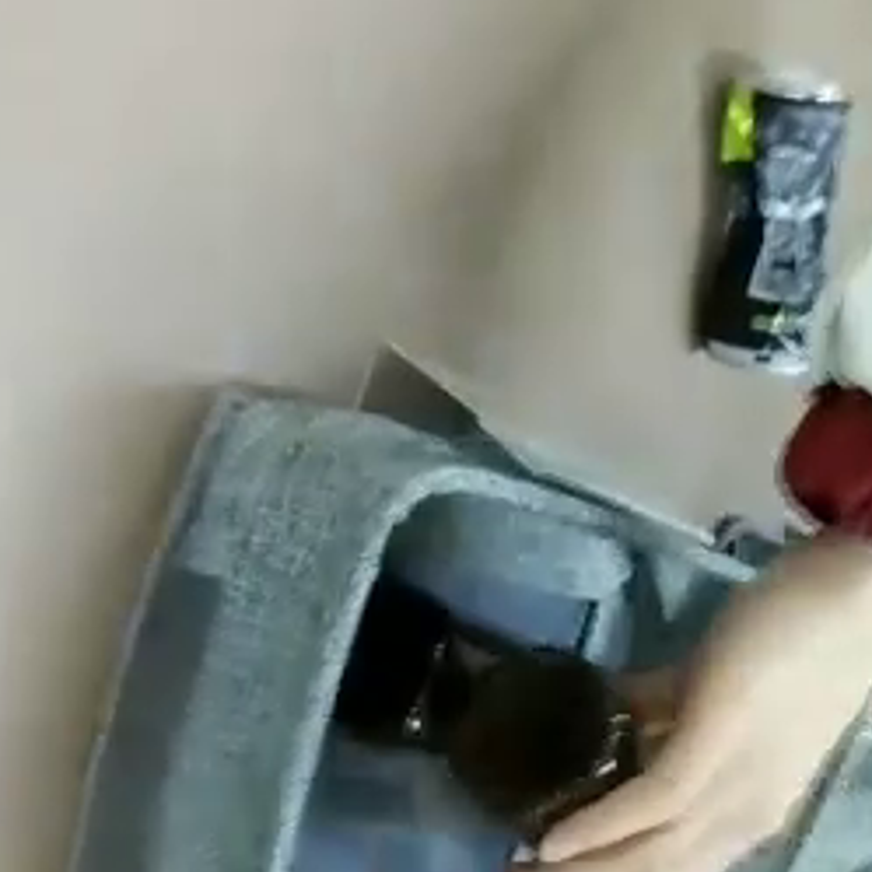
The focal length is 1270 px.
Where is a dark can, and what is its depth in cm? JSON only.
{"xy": [782, 127], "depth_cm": 50.6}
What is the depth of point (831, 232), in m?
0.65
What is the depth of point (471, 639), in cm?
44.1
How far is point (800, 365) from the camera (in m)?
0.56
